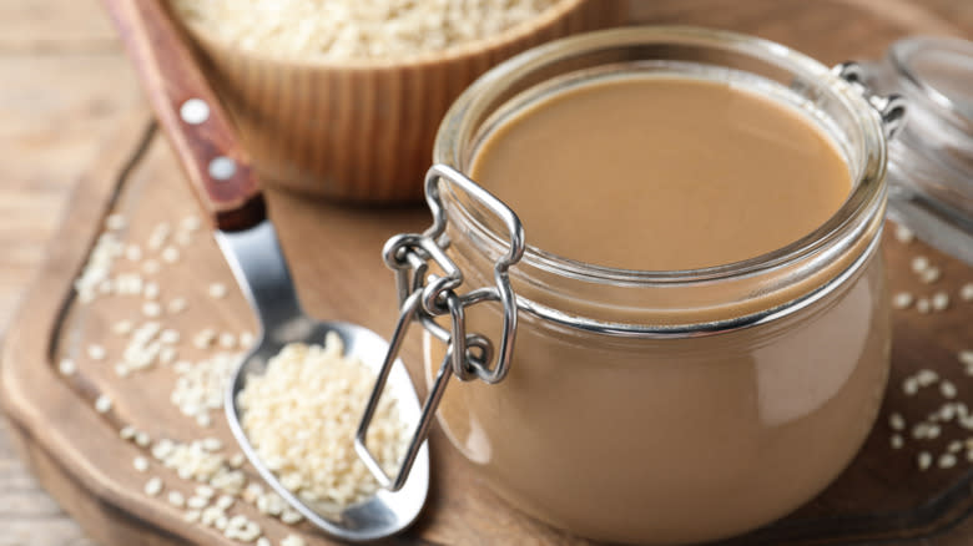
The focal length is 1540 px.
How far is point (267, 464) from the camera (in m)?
0.335
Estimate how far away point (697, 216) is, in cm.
29.8
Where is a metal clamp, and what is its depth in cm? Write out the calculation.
Pixel: (442, 304)
Edge pixels: (397, 489), (474, 182)
Size in the image = √((474 − 397)² + (489 − 182)²) = 317 px
Physical size ≈ 5.9 cm
Depth = focal length × physical size ÷ size in the image = 1540 × 5.9 ÷ 317 = 28.7 cm
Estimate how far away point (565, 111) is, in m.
0.326
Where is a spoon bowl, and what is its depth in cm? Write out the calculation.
Pixel: (399, 388)
Edge pixels: (287, 325), (389, 532)
Size in the image = √((389 − 287)² + (532 − 325)²) = 231 px
Physical size ≈ 5.0 cm
Depth = focal length × physical size ÷ size in the image = 1540 × 5.0 ÷ 231 = 33.3 cm
